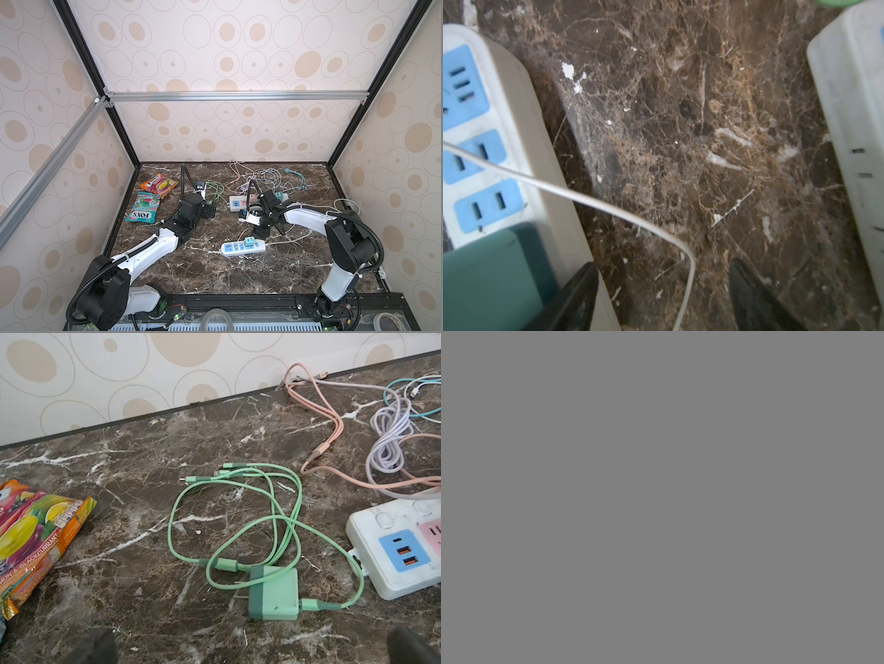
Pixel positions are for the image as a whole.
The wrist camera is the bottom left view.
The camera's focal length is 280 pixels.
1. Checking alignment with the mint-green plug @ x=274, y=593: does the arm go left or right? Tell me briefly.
Right for the mint-green plug @ x=274, y=593.
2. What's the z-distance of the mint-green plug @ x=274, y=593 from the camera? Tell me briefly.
Close to 24.8 cm.
